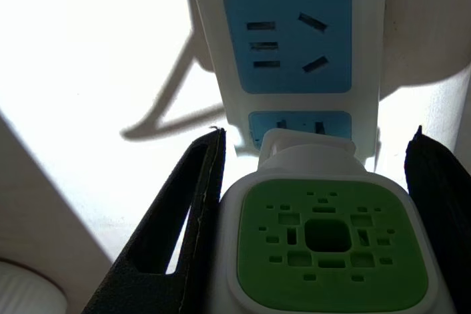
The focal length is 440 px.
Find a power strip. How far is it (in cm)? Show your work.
Position in the image: (290, 5)
Edge pixels: (205, 36), (382, 36)
Size in pixels = 382 − 205 = 177 px
Physical size ≈ 4.9 cm
Depth = focal length × physical size ÷ size in pixels = 440 × 4.9 ÷ 177 = 12.2 cm
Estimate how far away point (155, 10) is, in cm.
14.8
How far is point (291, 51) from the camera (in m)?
0.12
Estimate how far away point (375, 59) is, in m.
0.13
